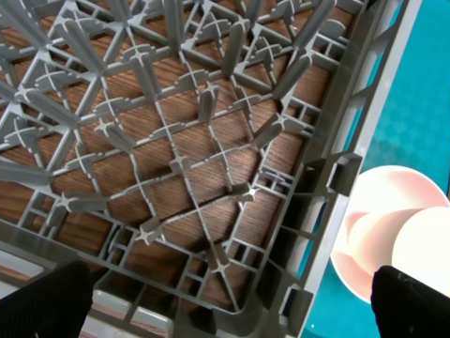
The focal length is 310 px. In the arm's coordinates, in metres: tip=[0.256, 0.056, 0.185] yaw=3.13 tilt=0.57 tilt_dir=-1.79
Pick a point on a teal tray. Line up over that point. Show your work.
Teal tray: at (411, 103)
Where the gripper would land: (205, 227)
Gap right in the image ≈ 0.215 m
Gap up in the image ≈ 0.128 m
Image right, in the arm's axes = (cos(yaw), sin(yaw)) = (cos(3.13), sin(3.13)) = (-1.000, 0.012)
Image up, in the arm's axes = (-sin(yaw), cos(yaw)) = (-0.012, -1.000)
Move = gap right · image right + gap up · image up = 0.215 · (-1.000, 0.012) + 0.128 · (-0.012, -1.000) = (-0.217, -0.125) m
New position = tip + move = (0.256, 0.056) + (-0.217, -0.125) = (0.039, -0.069) m
Length of the move = √((-0.217)² + (-0.125)²) = 0.250 m
Lined up to begin with (within 0.02 m)? 0.250 ≥ 0.02, so no
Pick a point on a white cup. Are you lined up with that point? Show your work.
White cup: at (440, 254)
Where the gripper would land: (205, 227)
Gap right in the image ≈ 0.166 m
Gap up in the image ≈ -0.012 m
Image right, in the arm's axes = (cos(yaw), sin(yaw)) = (cos(3.13), sin(3.13)) = (-1.000, 0.012)
Image up, in the arm's axes = (-sin(yaw), cos(yaw)) = (-0.012, -1.000)
Move = gap right · image right + gap up · image up = 0.166 · (-1.000, 0.012) + (-0.012) · (-0.012, -1.000) = (-0.166, 0.014) m
New position = tip + move = (0.256, 0.056) + (-0.166, 0.014) = (0.090, 0.070) m
Length of the move = √((-0.166)² + 0.014²) = 0.167 m
Lined up (within 0.02 m)? 0.167 ≥ 0.02, so no
